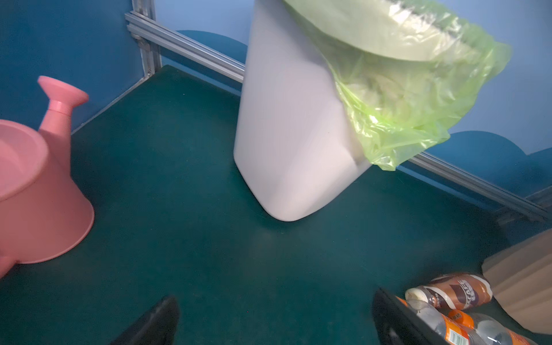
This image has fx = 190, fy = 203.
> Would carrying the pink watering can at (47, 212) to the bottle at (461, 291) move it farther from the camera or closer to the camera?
farther
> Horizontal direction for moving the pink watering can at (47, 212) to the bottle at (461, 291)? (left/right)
right
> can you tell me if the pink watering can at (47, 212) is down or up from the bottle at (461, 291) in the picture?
up
